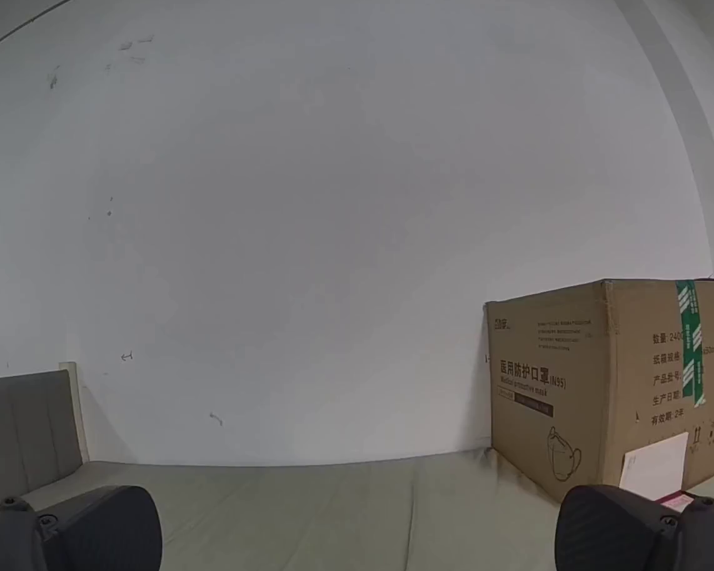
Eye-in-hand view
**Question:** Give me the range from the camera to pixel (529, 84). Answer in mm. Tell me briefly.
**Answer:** Pixel (529, 84) appears at a camera distance of 1288 mm.

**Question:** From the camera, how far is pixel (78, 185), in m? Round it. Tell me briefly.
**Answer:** Relative to the camera, pixel (78, 185) sits at a depth of 1.16 m.

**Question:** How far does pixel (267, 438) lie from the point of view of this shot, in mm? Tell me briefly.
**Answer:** From where the picture was taken, pixel (267, 438) is about 1065 mm away.

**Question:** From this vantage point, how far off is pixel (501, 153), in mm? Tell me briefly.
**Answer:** The distance between the lens and pixel (501, 153) is 1235 mm.

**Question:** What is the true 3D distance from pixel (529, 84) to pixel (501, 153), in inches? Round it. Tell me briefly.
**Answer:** From pixel (529, 84) to pixel (501, 153) it is 17 in.

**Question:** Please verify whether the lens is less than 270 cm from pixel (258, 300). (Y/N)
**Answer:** Y

